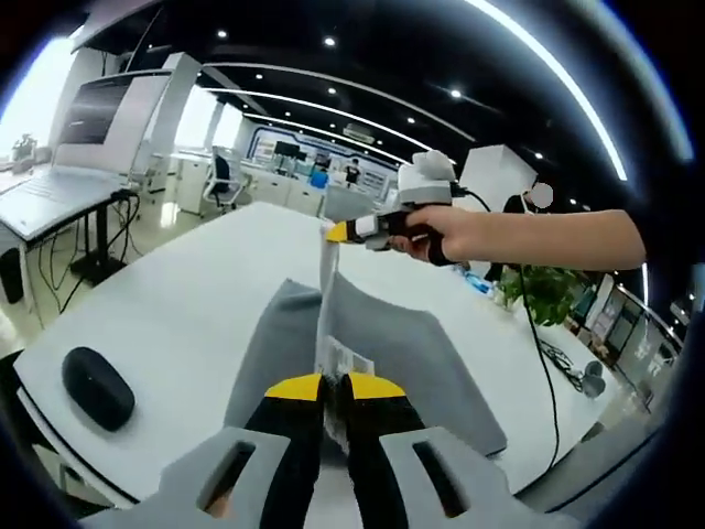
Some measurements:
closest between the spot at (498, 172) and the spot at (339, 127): spot at (498, 172)
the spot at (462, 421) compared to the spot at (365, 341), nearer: spot at (462, 421)
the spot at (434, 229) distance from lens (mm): 261
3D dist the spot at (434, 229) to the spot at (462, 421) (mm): 265
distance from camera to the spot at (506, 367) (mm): 410
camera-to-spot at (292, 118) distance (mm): 5057
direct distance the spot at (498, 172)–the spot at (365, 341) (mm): 3871
